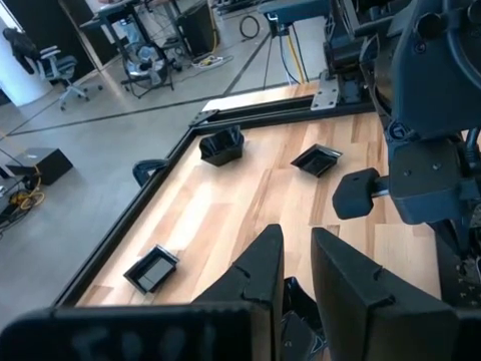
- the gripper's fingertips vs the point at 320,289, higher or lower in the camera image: Higher.
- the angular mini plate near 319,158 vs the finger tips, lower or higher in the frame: Higher.
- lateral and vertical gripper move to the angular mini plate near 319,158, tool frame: 7.0 centimeters to the right, 8.9 centimeters down.
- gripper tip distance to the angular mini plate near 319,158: 43.3 centimeters.
